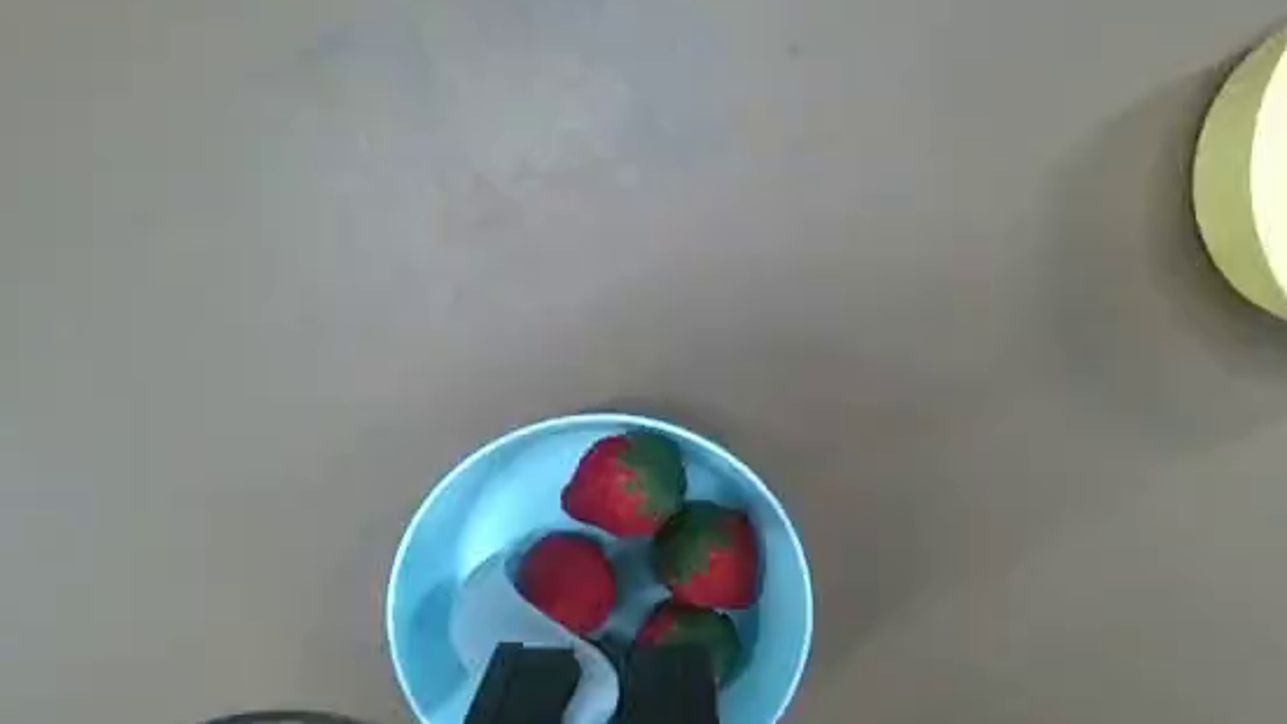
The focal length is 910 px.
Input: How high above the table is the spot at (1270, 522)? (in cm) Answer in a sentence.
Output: Relative to the table, the height of the spot at (1270, 522) is 0.0 cm.
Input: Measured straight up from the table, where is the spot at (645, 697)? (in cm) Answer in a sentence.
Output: Measured up from the table, the spot at (645, 697) is at 16.9 cm.
